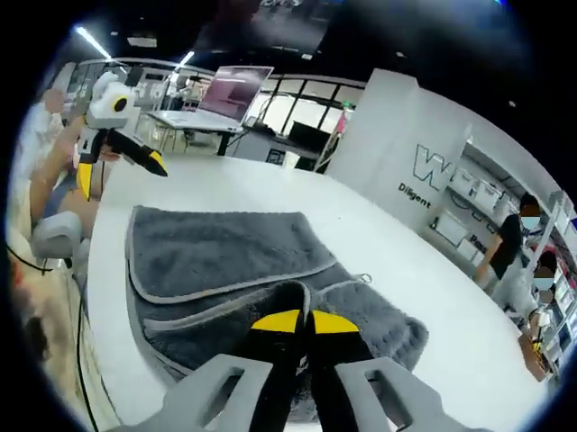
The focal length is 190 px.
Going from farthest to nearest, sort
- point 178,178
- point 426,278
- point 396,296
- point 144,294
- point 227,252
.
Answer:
point 426,278
point 178,178
point 396,296
point 227,252
point 144,294

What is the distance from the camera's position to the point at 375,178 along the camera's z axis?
2.541 m

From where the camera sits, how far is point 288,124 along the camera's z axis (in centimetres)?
417.1

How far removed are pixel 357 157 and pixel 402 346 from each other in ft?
9.069

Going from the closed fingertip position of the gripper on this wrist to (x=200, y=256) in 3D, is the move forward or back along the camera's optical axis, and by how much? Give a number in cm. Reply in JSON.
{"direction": "forward", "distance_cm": 7.9}

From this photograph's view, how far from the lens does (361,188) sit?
8.725 ft

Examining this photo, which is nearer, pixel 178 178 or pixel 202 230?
pixel 202 230

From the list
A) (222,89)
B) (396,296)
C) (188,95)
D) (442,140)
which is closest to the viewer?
(396,296)

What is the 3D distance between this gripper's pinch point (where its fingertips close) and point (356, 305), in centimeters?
16.3

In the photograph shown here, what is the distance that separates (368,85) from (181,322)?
3.337 meters

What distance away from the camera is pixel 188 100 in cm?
327.3

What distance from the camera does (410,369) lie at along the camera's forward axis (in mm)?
167

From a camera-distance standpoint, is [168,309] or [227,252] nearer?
[168,309]

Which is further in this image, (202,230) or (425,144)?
(425,144)

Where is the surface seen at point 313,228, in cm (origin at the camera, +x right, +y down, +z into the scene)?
(3.3, 1.0, 44.0)

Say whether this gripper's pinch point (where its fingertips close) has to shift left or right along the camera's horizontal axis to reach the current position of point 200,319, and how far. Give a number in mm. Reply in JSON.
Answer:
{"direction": "left", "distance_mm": 105}

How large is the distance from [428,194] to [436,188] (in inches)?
6.03

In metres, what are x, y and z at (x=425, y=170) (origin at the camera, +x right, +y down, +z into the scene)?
(1.729, -0.736, 2.134)

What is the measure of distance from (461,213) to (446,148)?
912 mm

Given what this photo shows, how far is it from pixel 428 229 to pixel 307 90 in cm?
397.3

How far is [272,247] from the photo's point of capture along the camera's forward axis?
0.296 meters

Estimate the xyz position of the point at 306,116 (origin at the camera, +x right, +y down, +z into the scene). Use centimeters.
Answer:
(15.9, -244.4, 384.2)

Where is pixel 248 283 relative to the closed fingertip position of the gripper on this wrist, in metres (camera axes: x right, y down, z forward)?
(-0.071, 0.015, 0.083)

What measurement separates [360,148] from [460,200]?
1637 millimetres

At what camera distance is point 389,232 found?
0.688 metres

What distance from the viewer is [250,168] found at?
2.189 ft

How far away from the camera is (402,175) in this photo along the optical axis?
2.338m
